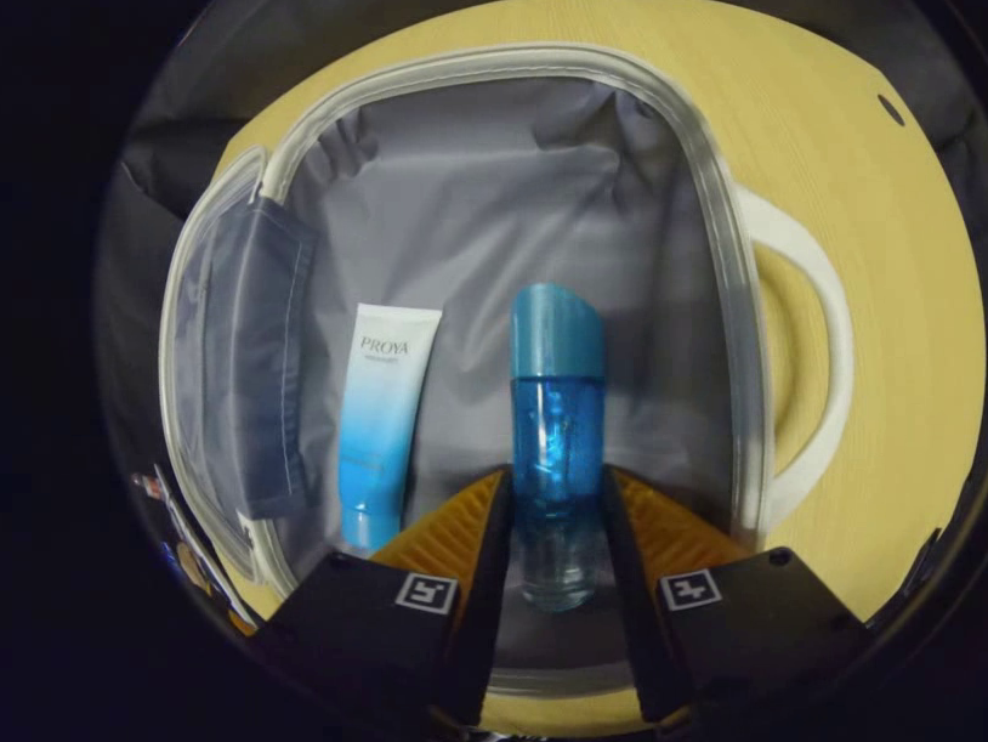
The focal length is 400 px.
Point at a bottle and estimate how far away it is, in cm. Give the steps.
Position in the image: (556, 442)
Opposite edges: (513, 448), (603, 447)
Apparent span = sqrt((603 - 513)^2 + (448 - 447)^2) = 90 px
Physical span ≈ 3.4 cm
Distance from the camera = focal length * physical span / apparent span = 400 * 3.4 / 90 = 15.1 cm
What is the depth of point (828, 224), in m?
0.185
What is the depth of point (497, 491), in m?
0.136
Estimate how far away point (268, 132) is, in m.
0.238
